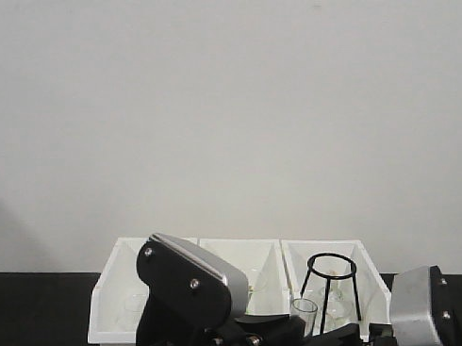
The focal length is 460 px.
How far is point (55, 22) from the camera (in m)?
0.800
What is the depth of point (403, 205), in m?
0.939
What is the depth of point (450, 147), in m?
0.889
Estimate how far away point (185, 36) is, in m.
0.808
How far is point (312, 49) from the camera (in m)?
0.814
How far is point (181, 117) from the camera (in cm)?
86.4
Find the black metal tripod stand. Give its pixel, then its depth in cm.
(310, 267), 89.9 cm
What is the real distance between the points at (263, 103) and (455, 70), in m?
0.348
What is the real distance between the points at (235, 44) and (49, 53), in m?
0.330
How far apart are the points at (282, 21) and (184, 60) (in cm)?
18.3
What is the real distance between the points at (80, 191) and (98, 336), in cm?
32.8
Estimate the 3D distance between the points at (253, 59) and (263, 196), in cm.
26.0
